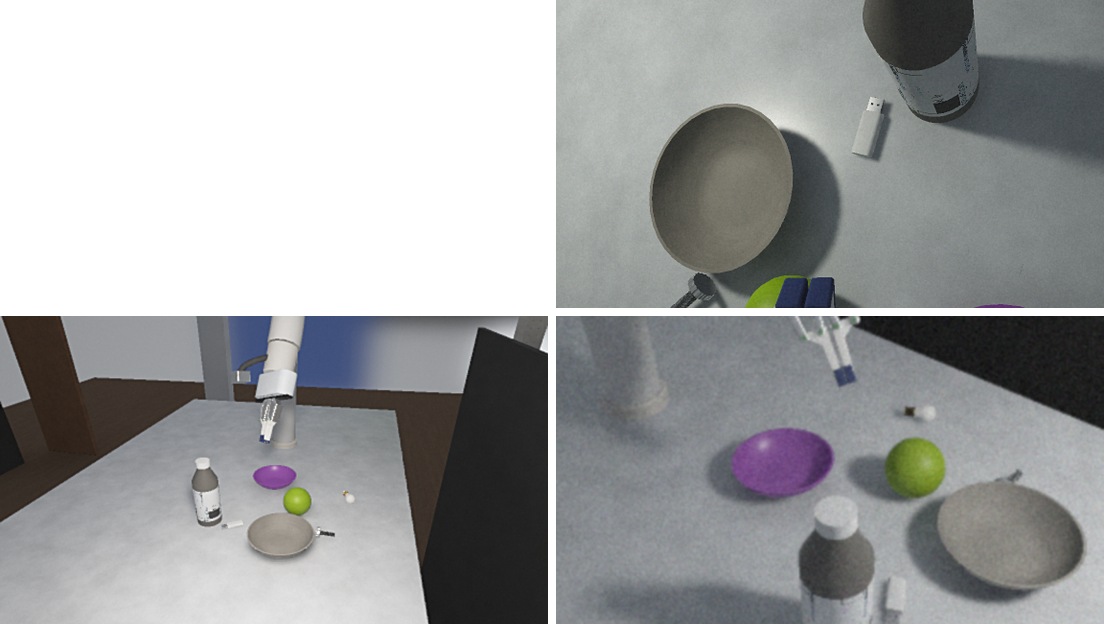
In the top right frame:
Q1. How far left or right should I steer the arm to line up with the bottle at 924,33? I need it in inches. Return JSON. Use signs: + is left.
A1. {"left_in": -1.8}

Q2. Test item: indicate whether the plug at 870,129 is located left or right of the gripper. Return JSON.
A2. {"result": "right"}

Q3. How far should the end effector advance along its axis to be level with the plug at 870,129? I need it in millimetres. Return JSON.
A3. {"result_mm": 192}

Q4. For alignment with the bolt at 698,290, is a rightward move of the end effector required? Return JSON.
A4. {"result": false}

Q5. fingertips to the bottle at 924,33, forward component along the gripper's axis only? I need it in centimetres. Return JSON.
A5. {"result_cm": 8.9}

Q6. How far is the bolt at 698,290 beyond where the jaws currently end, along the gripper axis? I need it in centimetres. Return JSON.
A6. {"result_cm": 16.1}

